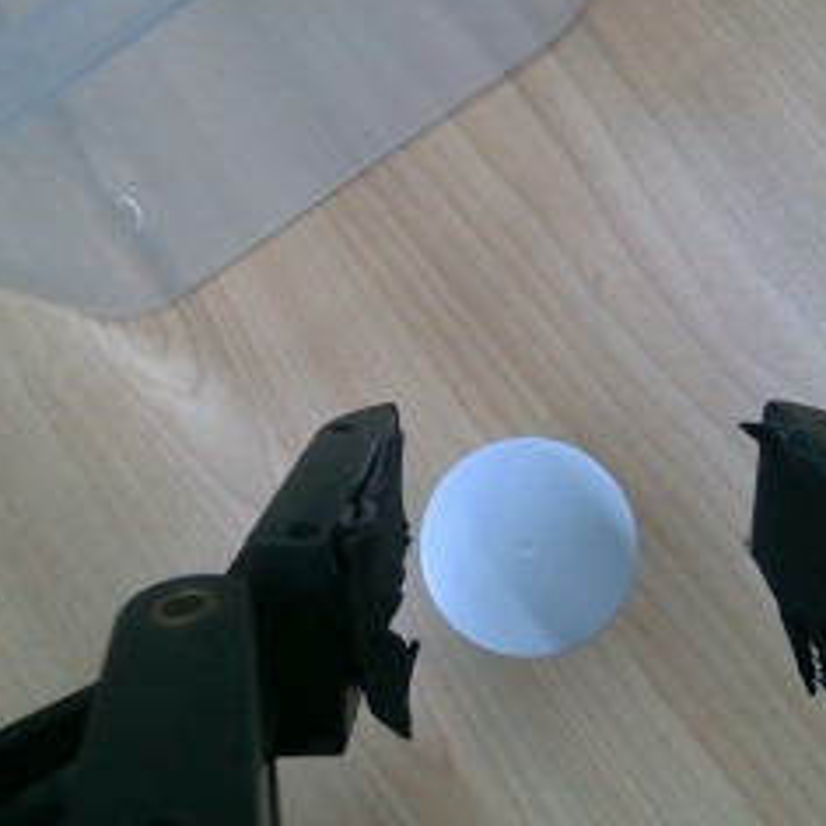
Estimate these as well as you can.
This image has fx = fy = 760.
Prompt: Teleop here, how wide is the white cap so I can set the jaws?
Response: Approximately 0.039 m.

